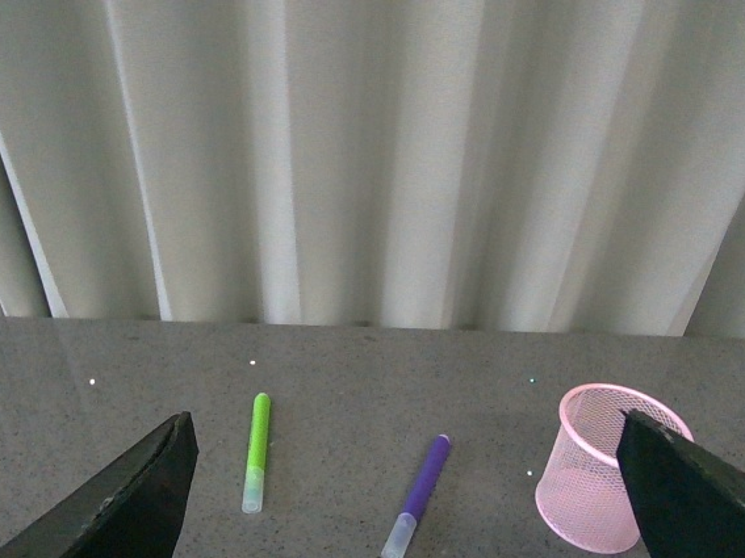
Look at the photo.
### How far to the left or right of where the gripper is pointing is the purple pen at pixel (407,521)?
right: 1.3 inches

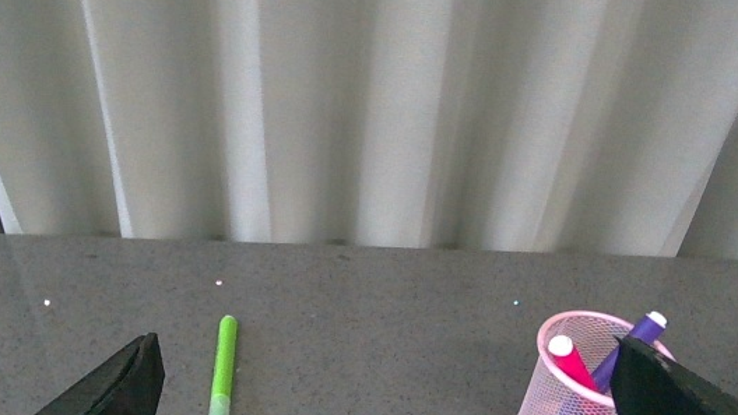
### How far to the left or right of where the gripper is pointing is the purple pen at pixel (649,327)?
right: 7.2 inches

